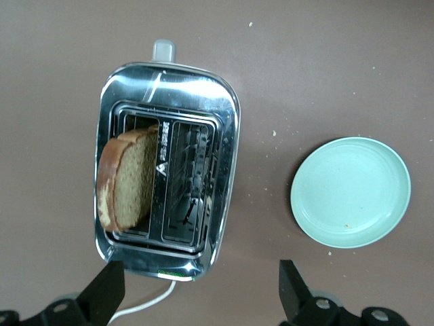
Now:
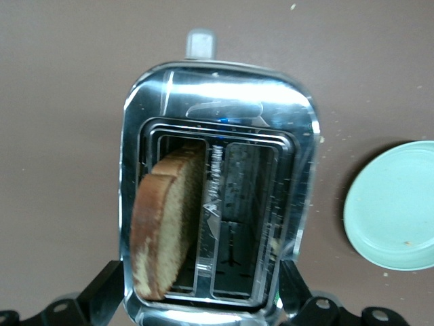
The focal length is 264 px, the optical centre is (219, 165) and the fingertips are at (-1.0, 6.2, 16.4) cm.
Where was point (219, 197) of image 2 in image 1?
[166, 161]
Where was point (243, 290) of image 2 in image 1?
[187, 238]
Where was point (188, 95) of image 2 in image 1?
[145, 85]
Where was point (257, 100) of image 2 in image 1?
[193, 91]
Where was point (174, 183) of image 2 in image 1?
[132, 146]
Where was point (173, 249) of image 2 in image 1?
[132, 198]
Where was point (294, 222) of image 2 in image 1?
[221, 182]
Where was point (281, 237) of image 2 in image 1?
[212, 194]
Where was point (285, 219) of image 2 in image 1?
[215, 180]
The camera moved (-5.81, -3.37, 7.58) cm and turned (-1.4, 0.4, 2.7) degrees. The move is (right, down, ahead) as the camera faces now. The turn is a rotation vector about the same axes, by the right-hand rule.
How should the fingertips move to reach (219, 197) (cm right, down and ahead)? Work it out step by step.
Same point in image 1: (166, 161)
Lens distortion: small
With the camera's turn undone = (166, 161) rotated by (1.4, -0.4, -2.7) degrees = (164, 157)
Disparity in x = 164 − 219 = -55 px
Pixels from centre = 164 − 219 = -55 px
Depth = (focal length × move right − pixels from centre × move ahead) / disparity = (264 × (-5.81) − (-55) × 7.58) / (-55) = (-1533.84 − (-416.9)) / (-55) = -1116.94 / (-55) = 20.3 cm
Right of the camera = (x − centre x) × depth / focal length = (219 − 219) × 20.3 / 264 = 0.0 cm
Down from the camera = (y − centre y) × depth / focal length = (197 − 165) × 20.3 / 264 = 2.5 cm
Offset = (right, down, depth) − fingertips = (0.0, 2.5, 20.3) − (-1.0, 6.2, 16.4) = (1.0, -3.7, 3.9) cm
Between the fingers? no
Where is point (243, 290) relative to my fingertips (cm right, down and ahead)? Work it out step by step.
Same point in image 1: (187, 238)
Lens distortion: small
With the camera's turn undone = (187, 238) rotated by (1.4, -0.4, -2.7) degrees = (189, 233)
Disparity in y = 233 − 290 = -57 px
Pixels from centre = 233 − 165 = 68 px
Depth = (focal length × move down − pixels from centre × move ahead) / disparity = (264 × (-3.37) − 68 × 7.58) / (-57) = (-889.68 − 515.44) / (-57) = -1405.12 / (-57) = 24.7 cm
Right of the camera = (x − centre x) × depth / focal length = (243 − 219) × 24.7 / 264 = 2.2 cm
Down from the camera = (y − centre y) × depth / focal length = (290 − 165) × 24.7 / 264 = 11.7 cm
Offset = (right, down, depth) − fingertips = (2.2, 11.7, 24.7) − (-1.0, 6.2, 16.4) = (3.2, 5.5, 8.3) cm
Between the fingers? no
